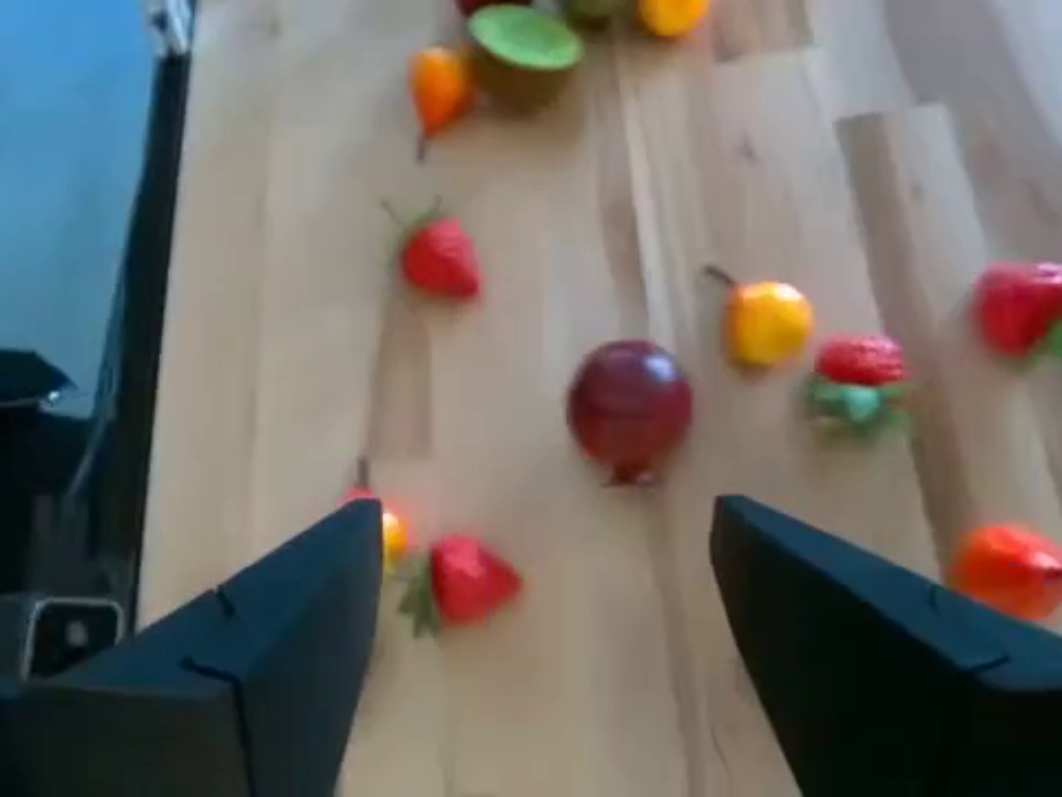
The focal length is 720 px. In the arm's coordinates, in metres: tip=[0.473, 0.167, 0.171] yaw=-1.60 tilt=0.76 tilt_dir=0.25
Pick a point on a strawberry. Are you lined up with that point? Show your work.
Strawberry: at (465, 583)
Going straight down, the gripper lands at: (642, 608)
Error right in the image ~ -0.059 m
Error up in the image ~ 0.008 m
Image right, in the arm's axes = (cos(yaw), sin(yaw)) = (cos(-1.60), sin(-1.60)) = (-0.029, -1.000)
Image up, in the arm's axes = (-sin(yaw), cos(yaw)) = (1.000, -0.029)
Move = error right * image right + error up * image up = -0.059 * (-0.029, -1.000) + 0.008 * (1.000, -0.029) = (0.010, 0.059) m
Goal = tip + move = (0.473, 0.167) + (0.010, 0.059) = (0.483, 0.226) m
Distance to move = sqrt(0.010**2 + 0.059**2) = 0.060 m
Lined up (within 0.02 m)? 0.060 >= 0.02, so no
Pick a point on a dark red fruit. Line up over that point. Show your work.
Dark red fruit: at (627, 397)
Going straight down, the gripper lands at: (642, 608)
Error right in the image ~ 0.003 m
Error up in the image ~ 0.067 m
Image right, in the arm's axes = (cos(yaw), sin(yaw)) = (cos(-1.60), sin(-1.60)) = (-0.029, -1.000)
Image up, in the arm's axes = (-sin(yaw), cos(yaw)) = (1.000, -0.029)
Move = error right * image right + error up * image up = 0.003 * (-0.029, -1.000) + 0.067 * (1.000, -0.029) = (0.067, -0.005) m
Goal = tip + move = (0.473, 0.167) + (0.067, -0.005) = (0.540, 0.162) m
Distance to move = sqrt(0.067**2 + (-0.005)**2) = 0.067 m
Already lined up (within 0.02 m)? 0.067 >= 0.02, so no
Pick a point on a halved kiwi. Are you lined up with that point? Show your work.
Halved kiwi: at (529, 45)
Going straight down, the gripper lands at: (642, 608)
Error right in the image ~ -0.027 m
Error up in the image ~ 0.232 m
Image right, in the arm's axes = (cos(yaw), sin(yaw)) = (cos(-1.60), sin(-1.60)) = (-0.029, -1.000)
Image up, in the arm's axes = (-sin(yaw), cos(yaw)) = (1.000, -0.029)
Move = error right * image right + error up * image up = -0.027 * (-0.029, -1.000) + 0.232 * (1.000, -0.029) = (0.233, 0.020) m
Goal = tip + move = (0.473, 0.167) + (0.233, 0.020) = (0.706, 0.187) m
Distance to move = sqrt(0.233**2 + 0.020**2) = 0.234 m
Lined up (within 0.02 m)? 0.234 >= 0.02, so no
